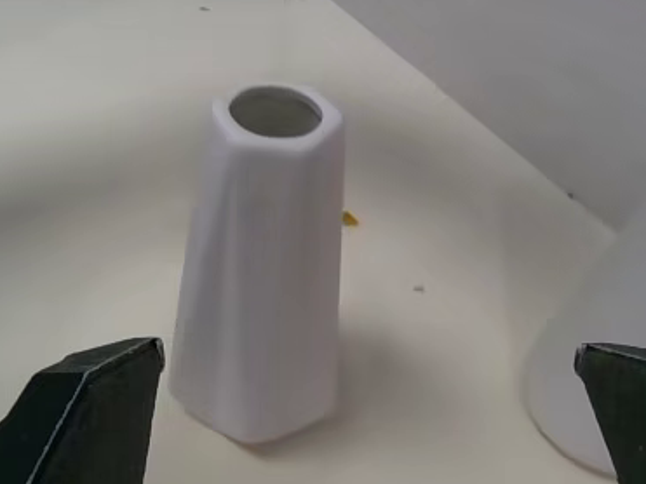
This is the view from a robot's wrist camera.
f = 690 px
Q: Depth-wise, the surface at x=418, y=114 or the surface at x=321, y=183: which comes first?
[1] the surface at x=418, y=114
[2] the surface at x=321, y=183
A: [2]
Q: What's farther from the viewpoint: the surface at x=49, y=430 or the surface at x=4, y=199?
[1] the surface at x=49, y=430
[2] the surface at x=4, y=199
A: [2]
